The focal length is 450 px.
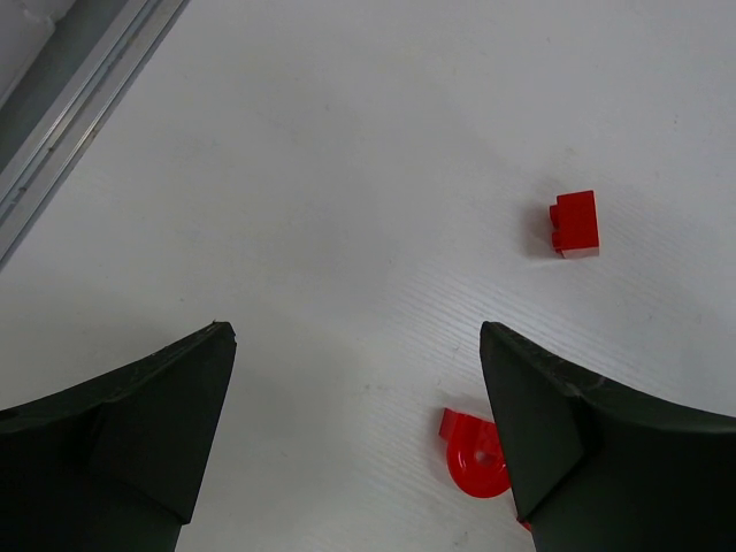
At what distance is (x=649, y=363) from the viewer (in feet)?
0.88

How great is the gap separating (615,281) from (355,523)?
20.7 cm

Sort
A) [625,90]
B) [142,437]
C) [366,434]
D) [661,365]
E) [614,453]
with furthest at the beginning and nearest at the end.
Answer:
1. [625,90]
2. [661,365]
3. [366,434]
4. [142,437]
5. [614,453]

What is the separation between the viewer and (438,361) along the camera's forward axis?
25.3 cm

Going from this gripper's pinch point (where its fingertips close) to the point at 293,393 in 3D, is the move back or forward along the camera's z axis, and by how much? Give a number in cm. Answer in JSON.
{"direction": "forward", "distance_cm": 9.1}

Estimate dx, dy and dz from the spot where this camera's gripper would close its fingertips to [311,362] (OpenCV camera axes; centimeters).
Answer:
(-2.7, 2.7, 9.5)

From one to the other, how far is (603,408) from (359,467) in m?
0.19

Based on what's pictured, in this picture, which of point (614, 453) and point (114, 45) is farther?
point (114, 45)

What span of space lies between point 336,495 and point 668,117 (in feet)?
1.03

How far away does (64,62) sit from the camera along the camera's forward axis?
0.986ft

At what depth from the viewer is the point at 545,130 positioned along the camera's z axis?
11.13 inches

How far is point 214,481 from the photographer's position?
0.23 metres

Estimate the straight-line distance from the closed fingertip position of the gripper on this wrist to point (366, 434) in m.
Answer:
0.11

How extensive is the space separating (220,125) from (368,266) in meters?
0.12

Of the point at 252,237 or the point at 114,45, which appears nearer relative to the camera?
the point at 252,237

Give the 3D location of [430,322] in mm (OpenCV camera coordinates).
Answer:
(34, 23, 256)

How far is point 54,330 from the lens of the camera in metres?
0.23

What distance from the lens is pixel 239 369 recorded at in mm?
239

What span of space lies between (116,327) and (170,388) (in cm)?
15.7

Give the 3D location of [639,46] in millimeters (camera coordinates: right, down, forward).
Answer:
(182, -160, 301)

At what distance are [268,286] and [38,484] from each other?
0.19 metres

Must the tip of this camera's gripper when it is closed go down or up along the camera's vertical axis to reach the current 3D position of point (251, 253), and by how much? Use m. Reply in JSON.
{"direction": "up", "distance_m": 0.032}

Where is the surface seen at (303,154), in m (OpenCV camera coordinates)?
(-0.040, -0.074, 0.261)

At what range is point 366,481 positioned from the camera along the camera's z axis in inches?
9.40

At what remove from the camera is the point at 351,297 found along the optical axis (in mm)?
252

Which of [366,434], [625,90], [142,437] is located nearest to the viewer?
[142,437]

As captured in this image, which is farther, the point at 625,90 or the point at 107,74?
the point at 625,90
